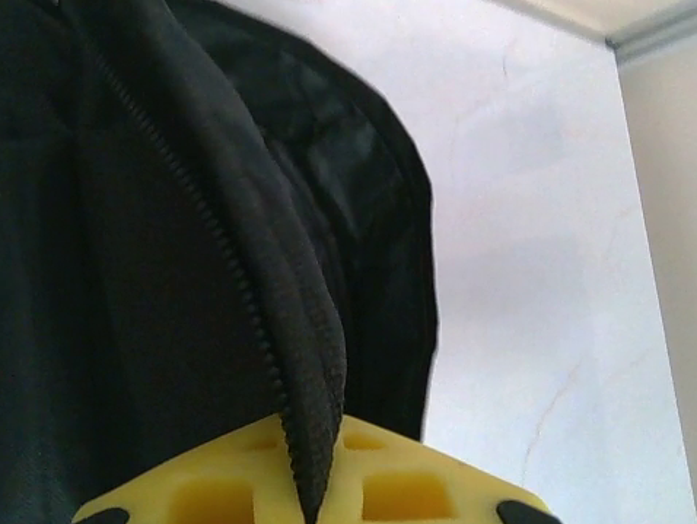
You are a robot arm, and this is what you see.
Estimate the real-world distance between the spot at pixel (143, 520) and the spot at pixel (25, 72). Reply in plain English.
Close to 30.4 centimetres.
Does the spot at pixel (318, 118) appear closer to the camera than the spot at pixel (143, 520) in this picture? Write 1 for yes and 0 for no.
0
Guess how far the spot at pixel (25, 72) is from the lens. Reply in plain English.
Depth: 29.1 centimetres.
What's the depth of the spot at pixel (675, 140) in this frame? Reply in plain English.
Depth: 75.2 centimetres.
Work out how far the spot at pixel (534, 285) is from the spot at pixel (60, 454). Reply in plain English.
Around 43.3 centimetres, point to point.
